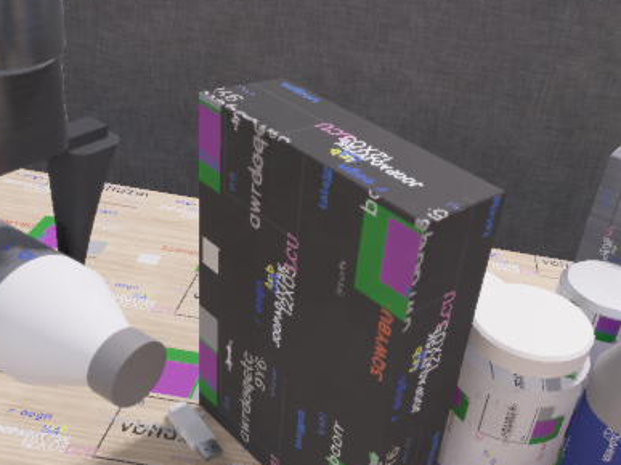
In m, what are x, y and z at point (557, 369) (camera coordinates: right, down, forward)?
(0.128, 0.071, 0.363)

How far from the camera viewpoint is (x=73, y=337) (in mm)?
294

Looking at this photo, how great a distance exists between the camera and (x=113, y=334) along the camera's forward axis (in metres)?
0.296

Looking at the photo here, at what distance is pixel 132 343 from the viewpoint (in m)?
0.292

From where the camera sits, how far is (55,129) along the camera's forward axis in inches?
11.57

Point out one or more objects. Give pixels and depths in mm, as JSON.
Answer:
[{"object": "box", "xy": [334, 299], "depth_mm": 352}]

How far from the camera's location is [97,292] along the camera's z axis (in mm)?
310

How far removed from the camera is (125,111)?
90.7 centimetres

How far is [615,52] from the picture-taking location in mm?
767

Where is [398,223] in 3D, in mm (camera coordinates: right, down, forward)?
(37, -3, 304)

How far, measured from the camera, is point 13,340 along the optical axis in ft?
0.965
